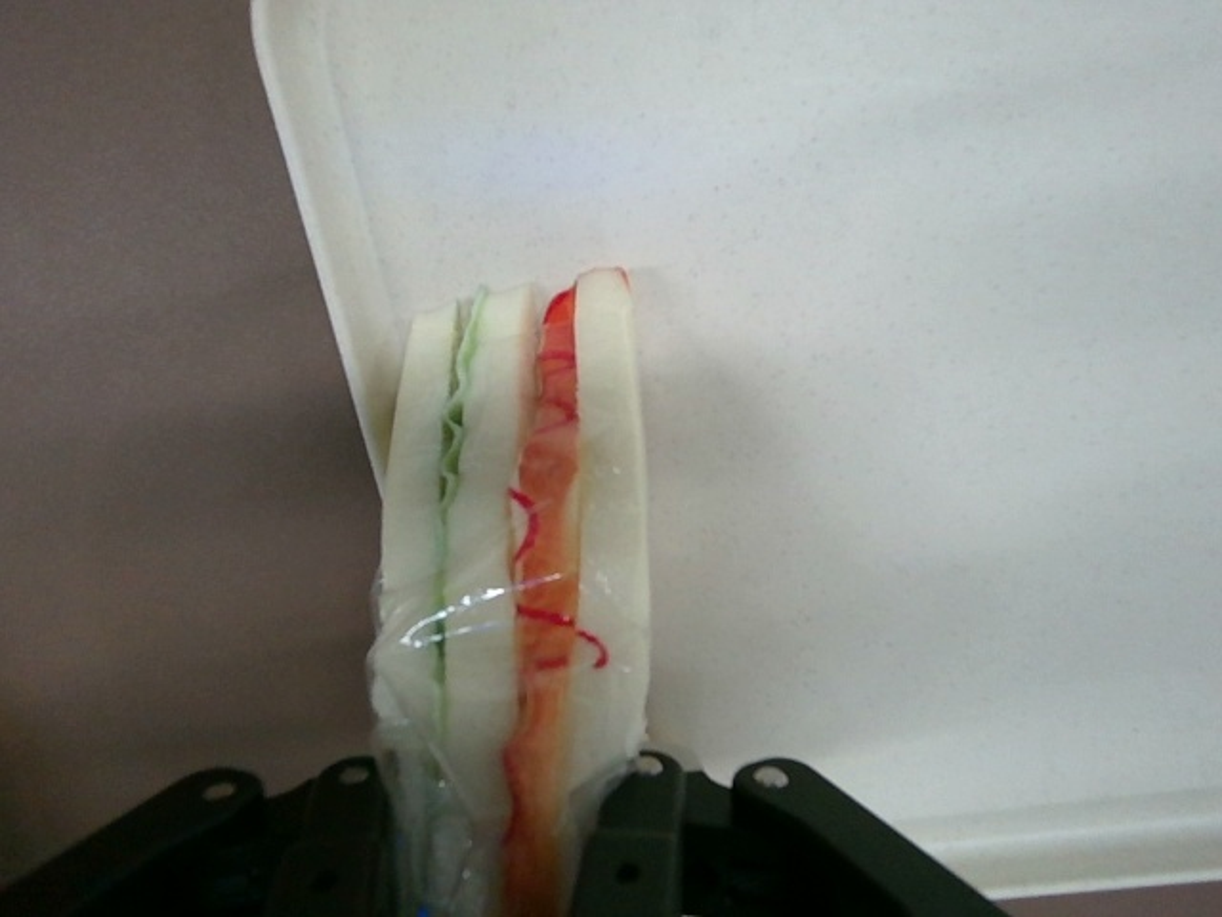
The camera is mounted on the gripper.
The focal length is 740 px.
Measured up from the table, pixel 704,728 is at 0 millimetres.
